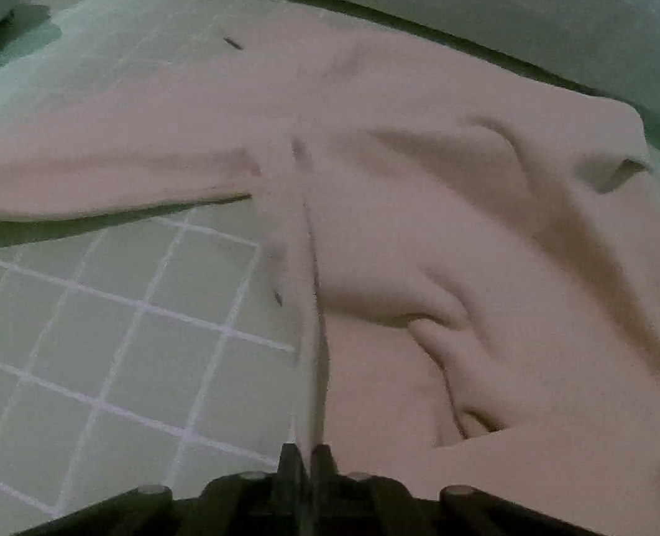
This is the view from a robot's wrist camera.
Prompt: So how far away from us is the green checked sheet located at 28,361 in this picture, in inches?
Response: The green checked sheet located at 28,361 appears at a camera distance of 6.5 inches.

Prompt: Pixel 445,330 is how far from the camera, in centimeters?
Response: The range from the camera to pixel 445,330 is 18.1 centimeters.

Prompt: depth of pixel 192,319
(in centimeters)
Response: Pixel 192,319 is at a depth of 18.9 centimeters.

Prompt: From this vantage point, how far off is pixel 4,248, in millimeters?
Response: Looking through the camera, pixel 4,248 is about 194 millimeters away.

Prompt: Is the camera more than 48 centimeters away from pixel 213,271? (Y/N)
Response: N

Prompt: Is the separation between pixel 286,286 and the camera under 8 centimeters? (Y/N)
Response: N

